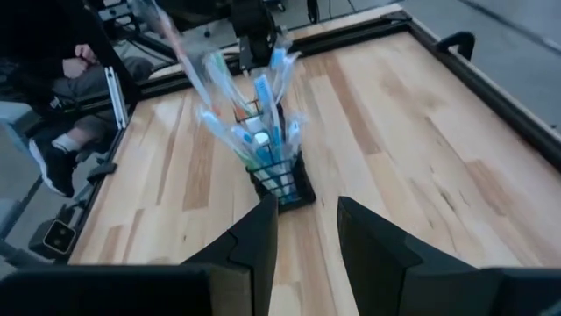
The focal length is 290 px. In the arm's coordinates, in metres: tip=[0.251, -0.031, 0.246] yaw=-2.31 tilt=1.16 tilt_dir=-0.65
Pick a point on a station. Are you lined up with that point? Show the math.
Station: at (307, 237)
Going straight down, the gripper lands: below the picture
Error right in the picture ≈ -0.029 m
Error up in the picture ≈ 0.137 m
Picture right, in the arm's axes = (cos(yaw), sin(yaw)) = (cos(-2.31), sin(-2.31)) = (-0.674, -0.739)
Picture up, in the arm's axes = (-sin(yaw), cos(yaw)) = (0.739, -0.674)
Move = error right × picture right + error up × picture up = -0.029 × (-0.674, -0.739) + 0.137 × (0.739, -0.674) = (0.121, -0.071) m
Target = tip + move = (0.251, -0.031) + (0.121, -0.071) = (0.372, -0.102) m
Distance to move = √(0.121² + (-0.071)²) = 0.140 m
Lined up (within 0.02 m)? 0.140 ≥ 0.02, so no
